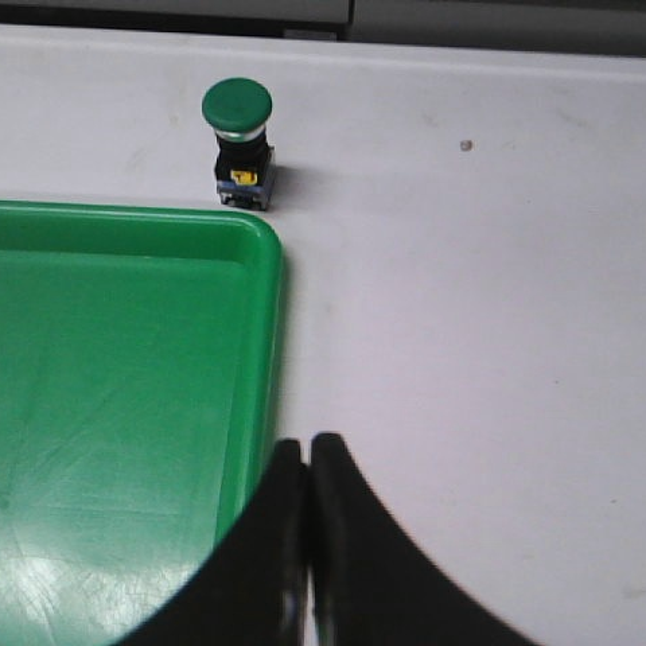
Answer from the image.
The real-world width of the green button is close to 3.6 centimeters.
